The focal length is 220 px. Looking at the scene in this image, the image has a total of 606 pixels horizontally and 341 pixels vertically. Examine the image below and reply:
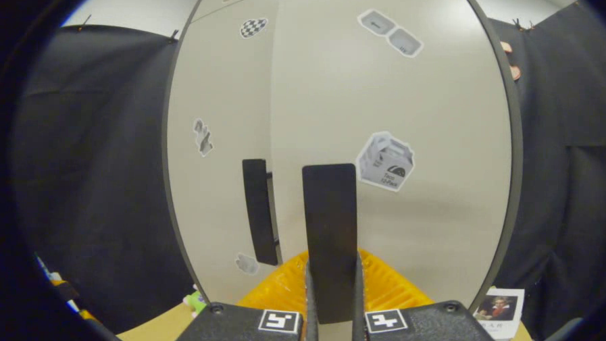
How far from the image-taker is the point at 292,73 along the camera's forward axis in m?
0.19

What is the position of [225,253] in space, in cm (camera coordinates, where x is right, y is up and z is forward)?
(-12.7, -14.8, 30.9)

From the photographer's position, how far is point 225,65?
0.885 ft

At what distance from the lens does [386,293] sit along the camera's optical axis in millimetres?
84

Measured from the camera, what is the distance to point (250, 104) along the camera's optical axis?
0.26 metres

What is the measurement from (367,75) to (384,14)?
100mm

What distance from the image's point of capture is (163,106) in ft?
1.04

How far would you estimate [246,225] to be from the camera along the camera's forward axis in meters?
0.28

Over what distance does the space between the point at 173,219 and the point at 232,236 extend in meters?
0.14

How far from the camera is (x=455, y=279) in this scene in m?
0.18

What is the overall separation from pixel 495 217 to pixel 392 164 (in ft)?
0.49

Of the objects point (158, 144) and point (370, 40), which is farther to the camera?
point (158, 144)

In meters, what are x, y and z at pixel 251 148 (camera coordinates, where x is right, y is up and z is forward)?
(-0.065, 0.030, 0.265)

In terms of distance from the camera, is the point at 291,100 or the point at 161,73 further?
the point at 161,73

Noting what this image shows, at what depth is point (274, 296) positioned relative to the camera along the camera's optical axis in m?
0.09

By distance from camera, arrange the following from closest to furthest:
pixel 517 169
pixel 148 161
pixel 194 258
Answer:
1. pixel 517 169
2. pixel 194 258
3. pixel 148 161

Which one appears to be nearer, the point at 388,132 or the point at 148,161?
the point at 388,132

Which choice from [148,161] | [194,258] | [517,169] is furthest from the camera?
[148,161]

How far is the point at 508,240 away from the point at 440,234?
0.11 m

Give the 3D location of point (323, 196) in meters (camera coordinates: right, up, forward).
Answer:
(0.012, -0.018, 0.129)

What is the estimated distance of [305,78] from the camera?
0.620ft

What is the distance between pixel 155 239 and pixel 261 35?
3.315 ft

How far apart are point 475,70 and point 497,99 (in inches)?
1.76
